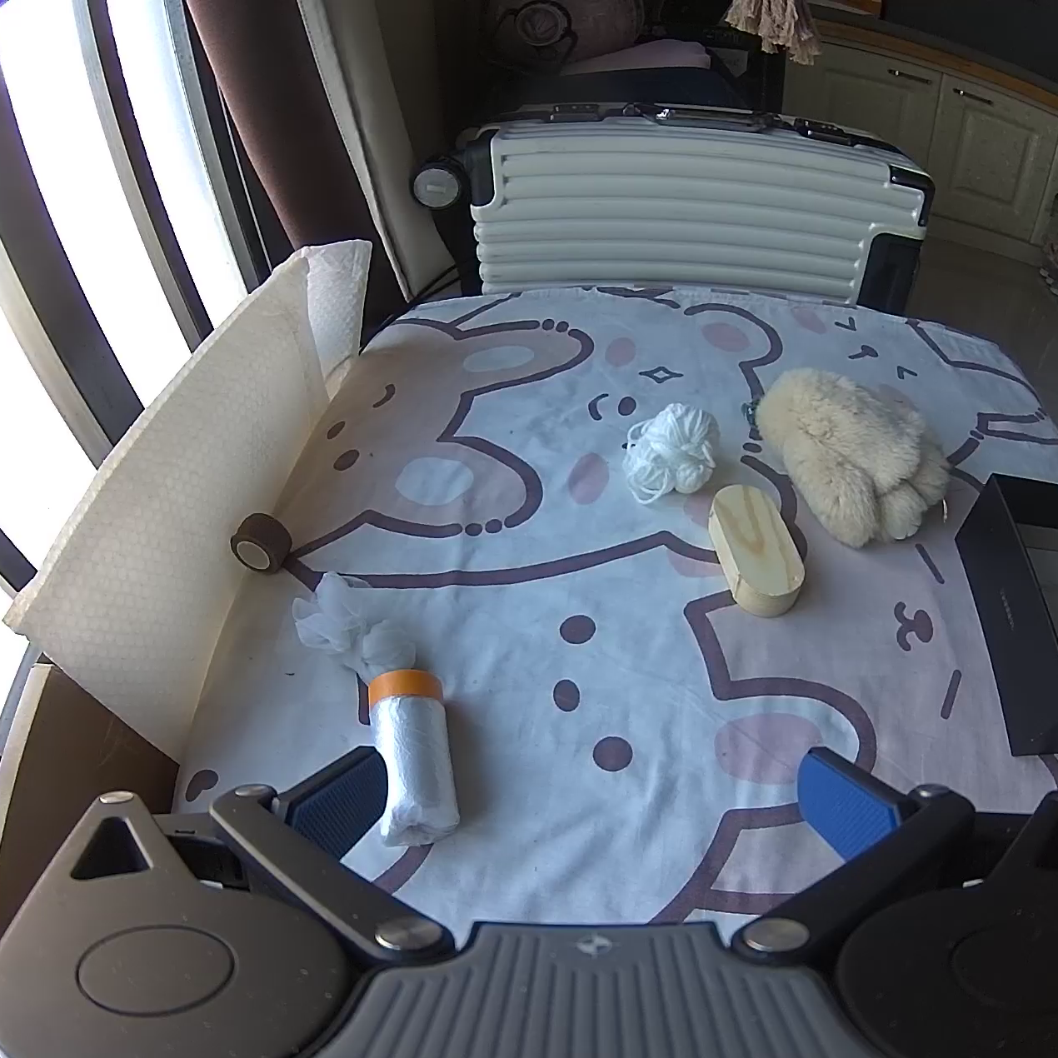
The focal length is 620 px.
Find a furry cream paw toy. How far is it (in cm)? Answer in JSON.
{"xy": [865, 460], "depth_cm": 38.9}
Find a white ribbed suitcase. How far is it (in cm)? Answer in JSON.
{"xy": [582, 193], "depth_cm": 52.6}
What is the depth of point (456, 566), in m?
0.416
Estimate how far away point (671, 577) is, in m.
0.402
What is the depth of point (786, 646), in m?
0.370
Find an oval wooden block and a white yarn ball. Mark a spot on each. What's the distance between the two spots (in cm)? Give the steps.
Oval wooden block: pixel (753, 543), depth ≈ 38.6 cm
White yarn ball: pixel (670, 449), depth ≈ 41.4 cm
Offset in the image plane ≈ 8.3 cm
Depth offset = 41.4 - 38.6 = 2.8 cm
Total distance = sqrt(offset in the image plane^2 + depth offset^2) = sqrt(8.3^2 + 2.8^2) = 8.8 cm
